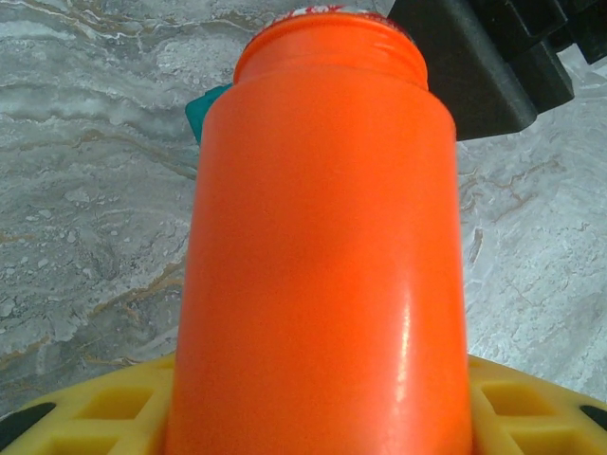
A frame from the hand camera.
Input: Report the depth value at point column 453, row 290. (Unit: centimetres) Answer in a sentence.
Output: The range from the camera to point column 453, row 290 is 6.2 cm.
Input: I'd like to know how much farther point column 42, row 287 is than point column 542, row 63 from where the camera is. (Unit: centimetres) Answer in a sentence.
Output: The difference in camera distance, point column 42, row 287 minus point column 542, row 63, is 5.5 cm.
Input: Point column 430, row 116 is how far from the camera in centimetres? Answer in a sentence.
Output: The camera sees point column 430, row 116 at a depth of 6.4 cm.
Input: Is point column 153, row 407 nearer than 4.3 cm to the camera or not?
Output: nope
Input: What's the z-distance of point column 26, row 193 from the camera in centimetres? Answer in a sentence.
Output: The photo places point column 26, row 193 at a depth of 17.5 cm.
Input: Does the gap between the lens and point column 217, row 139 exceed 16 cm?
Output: nope
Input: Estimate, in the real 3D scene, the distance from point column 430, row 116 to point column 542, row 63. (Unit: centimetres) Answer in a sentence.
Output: The real-world distance between point column 430, row 116 and point column 542, row 63 is approximately 7.1 cm.
